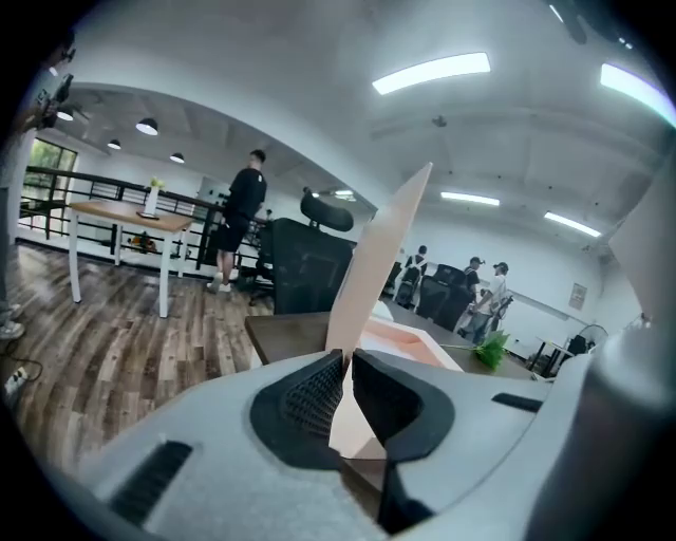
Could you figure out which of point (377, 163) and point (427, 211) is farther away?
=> Point (427, 211) is further.
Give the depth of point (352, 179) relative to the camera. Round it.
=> Roughly 2.8 meters from the viewpoint.
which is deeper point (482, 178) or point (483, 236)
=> Point (483, 236).
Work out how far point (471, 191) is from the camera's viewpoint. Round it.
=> Looks like 2.8 meters.
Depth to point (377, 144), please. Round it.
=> Around 2.8 meters.
